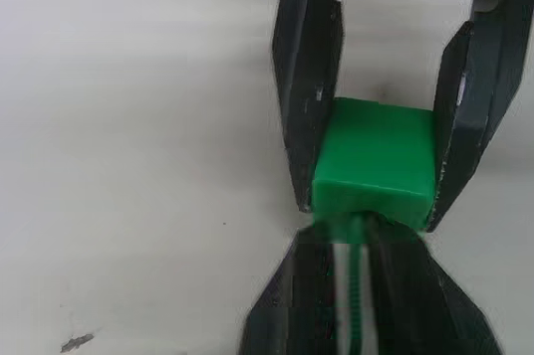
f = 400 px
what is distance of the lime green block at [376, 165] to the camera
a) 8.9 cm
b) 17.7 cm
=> a
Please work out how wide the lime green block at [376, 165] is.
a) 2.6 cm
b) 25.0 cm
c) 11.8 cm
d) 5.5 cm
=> a
